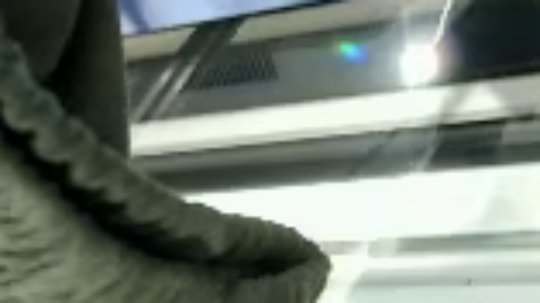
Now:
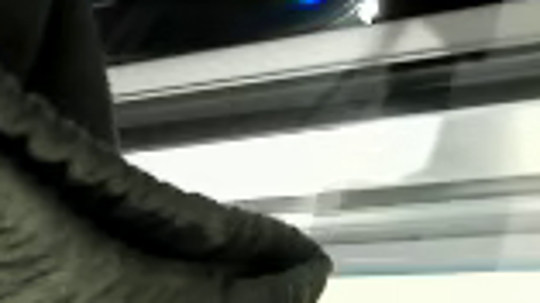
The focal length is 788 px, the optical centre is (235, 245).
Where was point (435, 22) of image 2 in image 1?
[489, 82]
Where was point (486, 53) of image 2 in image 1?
[535, 116]
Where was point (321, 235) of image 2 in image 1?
[374, 276]
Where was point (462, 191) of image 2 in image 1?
[512, 241]
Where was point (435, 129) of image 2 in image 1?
[483, 183]
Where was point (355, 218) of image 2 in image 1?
[407, 263]
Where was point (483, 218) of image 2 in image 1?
[531, 268]
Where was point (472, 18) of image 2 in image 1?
[526, 80]
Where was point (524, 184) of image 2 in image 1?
out of view
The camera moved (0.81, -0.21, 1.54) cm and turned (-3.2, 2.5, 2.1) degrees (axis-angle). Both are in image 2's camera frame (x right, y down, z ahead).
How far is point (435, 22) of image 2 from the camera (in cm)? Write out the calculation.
Same point in image 1: (489, 82)
Lens distortion: small
Without the rotation = (489, 82) rotated by (3.2, -2.5, -2.1) degrees = (448, 29)
Parallax in x = 448 - 435 = 13 px
Pixels from centre = 448 - 235 = 213 px
Depth = (focal length * move right - pixels from centre * move ahead) / parallax = (788 * 0.81 - 213 * 1.54) / 13 = (638.28 - 328.02) / 13 = 310.26 / 13 = 23.9 cm
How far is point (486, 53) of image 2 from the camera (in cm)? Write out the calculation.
Same point in image 1: (535, 116)
Lens distortion: small
Without the rotation = (535, 116) rotated by (3.2, -2.5, -2.1) degrees = (494, 62)
Parallax in y = 62 - 53 = 9 px, too small to triangulate
Depth ≈ 23.1 cm
